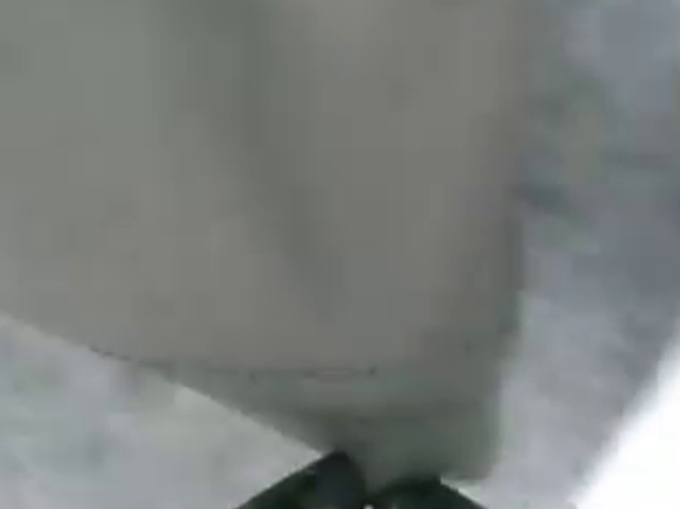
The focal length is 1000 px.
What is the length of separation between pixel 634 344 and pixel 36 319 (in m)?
0.10

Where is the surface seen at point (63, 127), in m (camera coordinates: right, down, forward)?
(-0.039, -0.018, 0.150)

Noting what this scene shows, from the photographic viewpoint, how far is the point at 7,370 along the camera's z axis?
0.618 ft

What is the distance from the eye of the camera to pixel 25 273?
0.537 ft

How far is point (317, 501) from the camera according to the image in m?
0.12

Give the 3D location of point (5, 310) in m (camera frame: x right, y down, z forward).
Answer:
(-0.055, 0.010, 0.172)

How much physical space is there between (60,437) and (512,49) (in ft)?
0.37

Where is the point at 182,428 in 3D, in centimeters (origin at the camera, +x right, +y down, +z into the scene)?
(-2.9, 3.2, 18.8)

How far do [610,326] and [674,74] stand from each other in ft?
0.14

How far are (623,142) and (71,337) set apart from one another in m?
0.10

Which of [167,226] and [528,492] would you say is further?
[528,492]

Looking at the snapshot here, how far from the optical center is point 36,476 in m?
0.20

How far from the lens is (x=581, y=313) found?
0.541 feet

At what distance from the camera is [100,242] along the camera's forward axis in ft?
0.52

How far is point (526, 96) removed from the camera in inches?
5.90

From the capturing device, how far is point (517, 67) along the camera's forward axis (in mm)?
145

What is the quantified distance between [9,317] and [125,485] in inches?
1.54

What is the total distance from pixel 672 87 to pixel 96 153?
0.279 feet

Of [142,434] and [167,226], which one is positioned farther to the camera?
[142,434]

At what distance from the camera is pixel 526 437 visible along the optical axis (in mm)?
177
